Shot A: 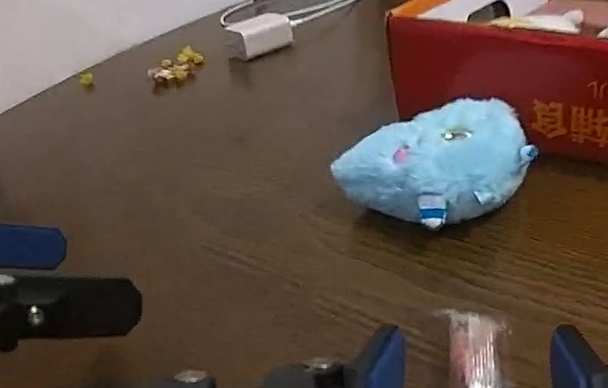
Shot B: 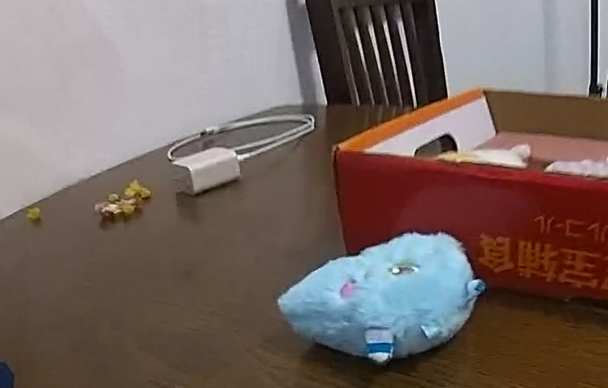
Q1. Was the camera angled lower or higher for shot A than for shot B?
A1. lower

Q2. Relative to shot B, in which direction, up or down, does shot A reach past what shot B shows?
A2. down

